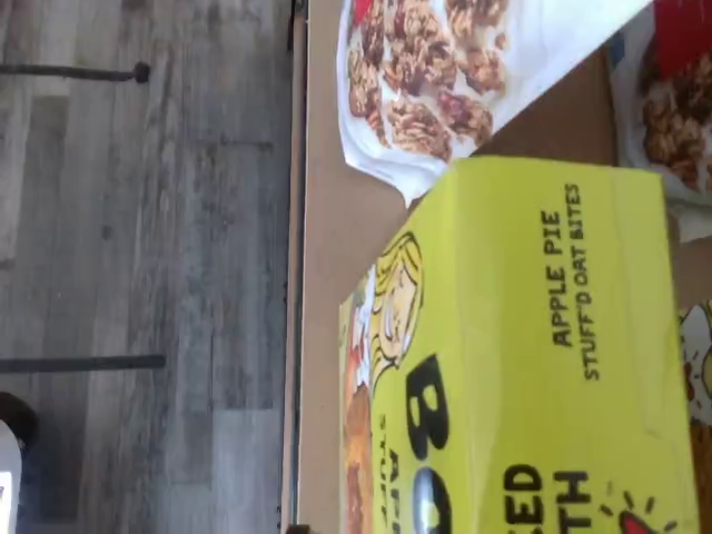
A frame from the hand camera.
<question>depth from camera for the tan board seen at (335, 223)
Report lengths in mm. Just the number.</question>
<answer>295</answer>
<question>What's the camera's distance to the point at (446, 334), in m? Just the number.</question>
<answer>0.136</answer>
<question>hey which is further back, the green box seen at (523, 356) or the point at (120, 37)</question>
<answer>point at (120, 37)</answer>
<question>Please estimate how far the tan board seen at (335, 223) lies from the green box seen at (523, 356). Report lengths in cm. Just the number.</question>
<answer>17.5</answer>
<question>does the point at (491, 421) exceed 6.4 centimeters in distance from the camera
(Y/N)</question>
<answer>Y</answer>
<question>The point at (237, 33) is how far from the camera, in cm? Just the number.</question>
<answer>112.9</answer>
